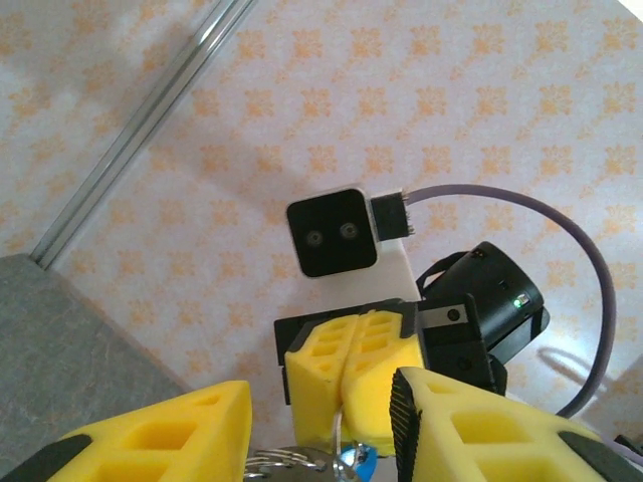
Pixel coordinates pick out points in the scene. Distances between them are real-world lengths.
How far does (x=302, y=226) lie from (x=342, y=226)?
20 mm

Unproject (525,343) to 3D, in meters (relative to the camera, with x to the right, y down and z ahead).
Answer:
(0.143, 0.070, 0.268)

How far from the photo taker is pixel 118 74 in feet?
1.811

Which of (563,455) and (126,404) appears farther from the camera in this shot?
(126,404)

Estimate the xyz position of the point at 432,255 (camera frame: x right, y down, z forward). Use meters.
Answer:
(0.199, 0.023, 0.677)

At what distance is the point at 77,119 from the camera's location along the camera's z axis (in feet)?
1.819

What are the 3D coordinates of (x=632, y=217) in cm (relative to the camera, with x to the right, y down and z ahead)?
(51.2, -4.0, 63.5)

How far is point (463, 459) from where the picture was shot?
54 millimetres

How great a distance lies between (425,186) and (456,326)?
0.499m

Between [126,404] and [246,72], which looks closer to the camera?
[126,404]

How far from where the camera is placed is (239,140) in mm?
675

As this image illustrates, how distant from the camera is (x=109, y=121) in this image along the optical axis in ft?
2.008

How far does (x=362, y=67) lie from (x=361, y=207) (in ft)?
1.722

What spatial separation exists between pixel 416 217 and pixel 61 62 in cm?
54.1

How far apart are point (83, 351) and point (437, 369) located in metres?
0.604

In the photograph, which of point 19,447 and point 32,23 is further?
point 19,447

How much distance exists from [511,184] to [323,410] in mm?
630

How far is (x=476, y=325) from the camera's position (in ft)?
0.627

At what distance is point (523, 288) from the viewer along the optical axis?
0.244 meters

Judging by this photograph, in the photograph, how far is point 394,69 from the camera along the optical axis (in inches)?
25.09

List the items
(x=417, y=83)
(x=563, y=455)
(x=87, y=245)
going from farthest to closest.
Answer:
(x=87, y=245)
(x=417, y=83)
(x=563, y=455)

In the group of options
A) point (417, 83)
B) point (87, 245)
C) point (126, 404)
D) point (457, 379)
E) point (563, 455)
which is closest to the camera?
point (563, 455)

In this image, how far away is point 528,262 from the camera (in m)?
0.663
